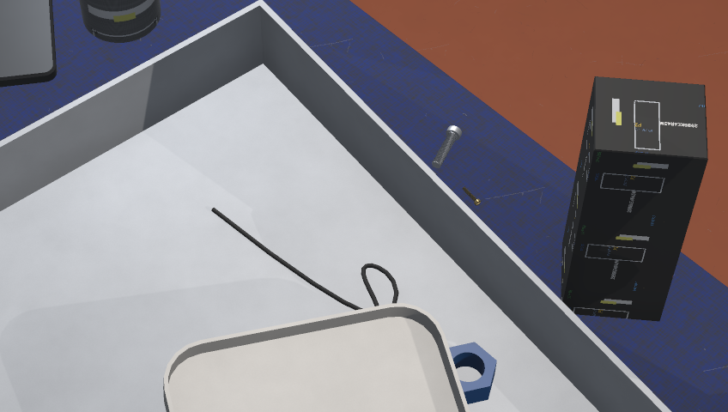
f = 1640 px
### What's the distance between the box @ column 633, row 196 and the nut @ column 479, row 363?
0.18 m

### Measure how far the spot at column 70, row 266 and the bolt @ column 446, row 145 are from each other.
0.32 m

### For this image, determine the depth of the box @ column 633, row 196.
1.12 m

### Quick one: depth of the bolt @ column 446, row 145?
1.33 m

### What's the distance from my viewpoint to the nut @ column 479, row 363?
1.20 m

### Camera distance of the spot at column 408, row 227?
1.29 m

